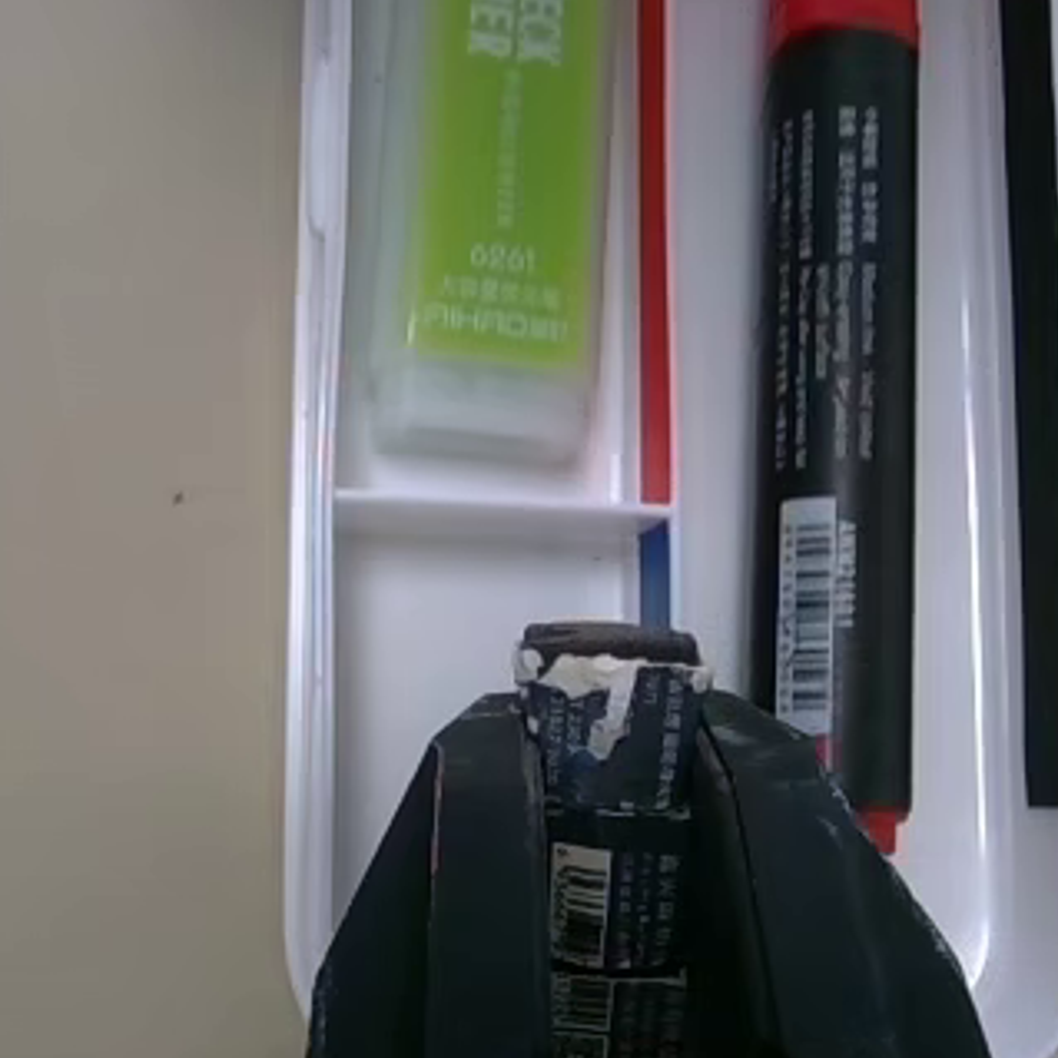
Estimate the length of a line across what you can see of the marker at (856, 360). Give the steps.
Physical size ≈ 1.7 cm
Endpoints: (756, 360), (912, 361)
Size in the image = √((912 − 756)² + (361 − 360)²) = 156 px
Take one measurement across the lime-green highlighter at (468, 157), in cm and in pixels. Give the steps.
Physical size ≈ 2.4 cm
Endpoints: (383, 151), (604, 168)
Size in the image = √((604 − 383)² + (168 − 151)²) = 222 px
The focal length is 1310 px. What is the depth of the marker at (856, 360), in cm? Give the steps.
Distance from the camera = focal length × physical size ÷ size in the image = 1310 × 1.7 ÷ 156 = 14.3 cm
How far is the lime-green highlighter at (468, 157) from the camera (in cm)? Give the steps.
Distance from the camera = focal length × physical size ÷ size in the image = 1310 × 2.4 ÷ 222 = 14.2 cm
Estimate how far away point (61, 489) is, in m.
0.14
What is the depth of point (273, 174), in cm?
14.8
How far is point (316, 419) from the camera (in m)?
0.14
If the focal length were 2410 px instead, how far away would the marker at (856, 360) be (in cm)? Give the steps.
Distance from the camera = focal length × physical size ÷ size in the image = 2410 × 1.7 ÷ 156 = 26.3 cm
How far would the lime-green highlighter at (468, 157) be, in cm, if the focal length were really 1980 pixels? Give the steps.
Distance from the camera = focal length × physical size ÷ size in the image = 1980 × 2.4 ÷ 222 = 21.4 cm
